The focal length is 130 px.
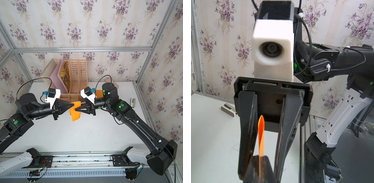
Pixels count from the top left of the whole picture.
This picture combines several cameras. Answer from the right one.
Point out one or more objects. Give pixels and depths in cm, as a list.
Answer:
- small stapler (228, 110): 69.4 cm

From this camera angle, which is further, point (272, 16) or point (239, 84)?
point (239, 84)

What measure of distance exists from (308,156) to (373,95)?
1.038 ft

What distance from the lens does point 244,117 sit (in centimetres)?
13.5

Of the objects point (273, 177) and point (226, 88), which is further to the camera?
point (226, 88)

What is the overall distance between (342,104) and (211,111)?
647 millimetres

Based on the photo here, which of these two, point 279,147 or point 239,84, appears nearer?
point 279,147

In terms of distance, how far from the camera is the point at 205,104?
0.716m

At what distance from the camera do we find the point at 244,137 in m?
0.124

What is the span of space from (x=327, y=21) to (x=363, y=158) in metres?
0.617

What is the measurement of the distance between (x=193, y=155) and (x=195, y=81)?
532 millimetres

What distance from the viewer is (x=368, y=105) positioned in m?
0.432

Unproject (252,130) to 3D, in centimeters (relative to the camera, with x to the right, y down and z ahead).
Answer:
(-3.1, 3.8, 13.0)

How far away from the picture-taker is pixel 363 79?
402 millimetres

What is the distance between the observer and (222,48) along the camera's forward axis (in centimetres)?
73.8

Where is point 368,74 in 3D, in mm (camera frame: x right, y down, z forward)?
(214, -41, 372)

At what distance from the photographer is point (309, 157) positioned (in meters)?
0.549

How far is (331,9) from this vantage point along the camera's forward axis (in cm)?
61.8
